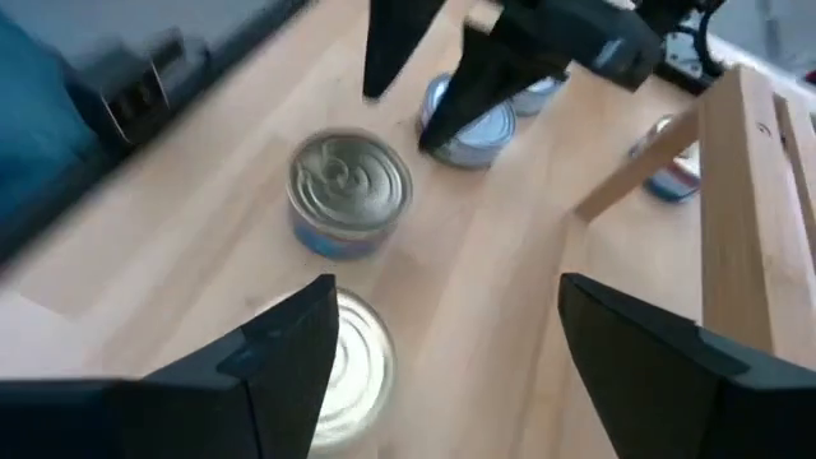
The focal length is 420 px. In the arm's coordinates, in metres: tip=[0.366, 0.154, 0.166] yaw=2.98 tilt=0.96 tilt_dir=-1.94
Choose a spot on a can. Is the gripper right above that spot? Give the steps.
Can: at (349, 189)
Spot straight below the gripper: (357, 392)
Gap right in the image ~ -0.014 m
Gap up in the image ~ 0.124 m
Image right, in the arm's axes = (cos(yaw), sin(yaw)) = (cos(2.98), sin(2.98)) = (-0.987, 0.161)
Image up, in the arm's axes = (-sin(yaw), cos(yaw)) = (-0.161, -0.987)
Move = gap right * image right + gap up * image up = -0.014 * (-0.987, 0.161) + 0.124 * (-0.161, -0.987) = (-0.006, -0.125) m
Target = tip + move = (0.366, 0.154) + (-0.006, -0.125) = (0.360, 0.029) m
Distance to move = sqrt((-0.006)**2 + (-0.125)**2) = 0.125 m
Lined up (within 0.02 m)? 0.125 >= 0.02, so no
